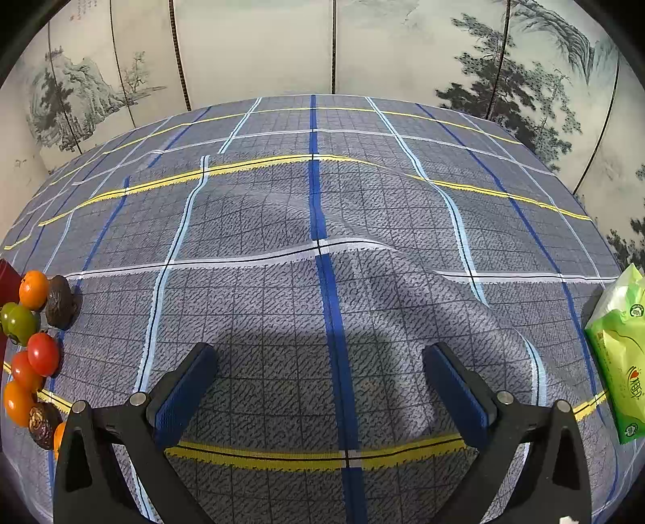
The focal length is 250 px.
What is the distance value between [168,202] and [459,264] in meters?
0.237

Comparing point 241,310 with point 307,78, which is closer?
point 241,310

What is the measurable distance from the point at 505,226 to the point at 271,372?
20.8cm

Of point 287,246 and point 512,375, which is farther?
point 287,246

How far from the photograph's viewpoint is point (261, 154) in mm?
203

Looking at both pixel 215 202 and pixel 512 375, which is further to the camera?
pixel 215 202

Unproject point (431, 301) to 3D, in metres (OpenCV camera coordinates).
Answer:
(0.051, 0.013, 0.105)

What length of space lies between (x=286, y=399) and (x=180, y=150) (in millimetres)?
314

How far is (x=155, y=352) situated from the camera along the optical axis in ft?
0.353

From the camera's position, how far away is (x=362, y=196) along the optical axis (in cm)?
17.6

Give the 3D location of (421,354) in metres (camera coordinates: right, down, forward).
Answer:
(0.046, 0.037, 0.103)

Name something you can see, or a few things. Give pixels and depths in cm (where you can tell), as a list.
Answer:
- blue-grey plaid tablecloth [323, 202]: 17.9 cm
- green packet [621, 355]

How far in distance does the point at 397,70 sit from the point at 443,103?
172 mm

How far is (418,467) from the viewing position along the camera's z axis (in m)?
0.073

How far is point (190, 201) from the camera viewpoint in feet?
0.591

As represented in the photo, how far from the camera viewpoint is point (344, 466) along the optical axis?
0.077 m

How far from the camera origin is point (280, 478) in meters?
0.075

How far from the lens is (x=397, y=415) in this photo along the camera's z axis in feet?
0.296
